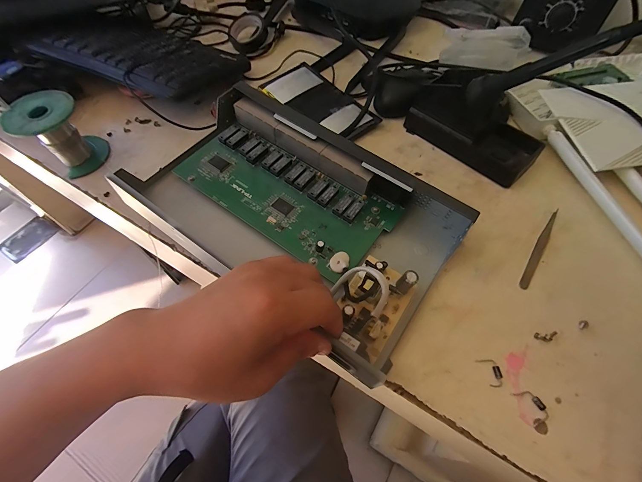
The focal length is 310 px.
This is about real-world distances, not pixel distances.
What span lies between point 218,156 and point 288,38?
294mm

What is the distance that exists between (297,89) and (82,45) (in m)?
0.273

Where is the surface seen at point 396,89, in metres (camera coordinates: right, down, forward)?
(0.095, -0.191, 0.394)

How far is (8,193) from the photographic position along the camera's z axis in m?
1.209

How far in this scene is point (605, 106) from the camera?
36.4 cm

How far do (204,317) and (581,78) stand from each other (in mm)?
545

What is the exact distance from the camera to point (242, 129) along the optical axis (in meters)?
0.350

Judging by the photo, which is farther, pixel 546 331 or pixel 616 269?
pixel 616 269

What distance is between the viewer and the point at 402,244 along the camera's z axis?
0.313 m

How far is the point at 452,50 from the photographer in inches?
16.67

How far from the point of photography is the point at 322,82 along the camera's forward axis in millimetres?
426

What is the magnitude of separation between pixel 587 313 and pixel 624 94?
0.927 ft

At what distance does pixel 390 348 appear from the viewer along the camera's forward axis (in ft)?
0.862

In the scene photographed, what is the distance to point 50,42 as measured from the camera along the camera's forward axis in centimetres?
40.4

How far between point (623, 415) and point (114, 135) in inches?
22.61

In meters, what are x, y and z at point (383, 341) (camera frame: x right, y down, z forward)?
(0.051, 0.082, 0.257)

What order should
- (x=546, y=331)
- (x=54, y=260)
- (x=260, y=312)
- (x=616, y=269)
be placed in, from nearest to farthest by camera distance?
(x=260, y=312) < (x=546, y=331) < (x=616, y=269) < (x=54, y=260)

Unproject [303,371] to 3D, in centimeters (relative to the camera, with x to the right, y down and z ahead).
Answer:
(-2.2, 16.3, 39.2)

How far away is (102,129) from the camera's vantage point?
1.264ft

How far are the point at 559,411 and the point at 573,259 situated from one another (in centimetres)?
14.6

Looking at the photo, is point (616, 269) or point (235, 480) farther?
point (235, 480)

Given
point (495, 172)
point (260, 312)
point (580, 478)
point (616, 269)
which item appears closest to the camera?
point (260, 312)

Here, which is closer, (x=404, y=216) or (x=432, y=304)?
(x=432, y=304)
